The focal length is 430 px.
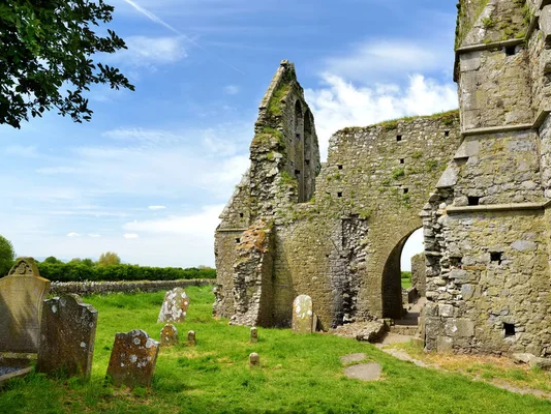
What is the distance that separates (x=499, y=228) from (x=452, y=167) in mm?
1739

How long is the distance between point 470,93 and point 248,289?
9.02m

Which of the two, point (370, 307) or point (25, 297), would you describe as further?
point (370, 307)

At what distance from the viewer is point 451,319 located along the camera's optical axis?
369 inches

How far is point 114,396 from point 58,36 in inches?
193

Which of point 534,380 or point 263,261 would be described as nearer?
point 534,380

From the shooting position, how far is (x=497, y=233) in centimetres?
924

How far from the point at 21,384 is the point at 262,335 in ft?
21.2

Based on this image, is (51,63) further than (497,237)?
No

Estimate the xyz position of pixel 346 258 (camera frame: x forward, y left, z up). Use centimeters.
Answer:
(1413, -236, -169)

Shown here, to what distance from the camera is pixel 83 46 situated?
575cm

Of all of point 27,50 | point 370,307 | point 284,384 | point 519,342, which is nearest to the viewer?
point 27,50

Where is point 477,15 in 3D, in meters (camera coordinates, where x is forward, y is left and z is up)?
(10.49, -4.95, 4.70)

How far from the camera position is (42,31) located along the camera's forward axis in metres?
4.29

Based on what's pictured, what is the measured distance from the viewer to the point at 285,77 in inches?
719

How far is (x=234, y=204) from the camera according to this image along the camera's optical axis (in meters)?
17.8

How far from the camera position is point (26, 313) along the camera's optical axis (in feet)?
25.9

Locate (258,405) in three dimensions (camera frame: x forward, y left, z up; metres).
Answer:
(6.13, 0.24, -2.83)

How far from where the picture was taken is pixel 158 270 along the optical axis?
32762 millimetres

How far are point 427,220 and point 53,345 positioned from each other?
8233mm

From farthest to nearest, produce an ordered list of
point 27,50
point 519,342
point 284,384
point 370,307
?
1. point 370,307
2. point 519,342
3. point 284,384
4. point 27,50

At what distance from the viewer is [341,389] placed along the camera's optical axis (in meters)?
6.82

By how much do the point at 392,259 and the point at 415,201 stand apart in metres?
2.42
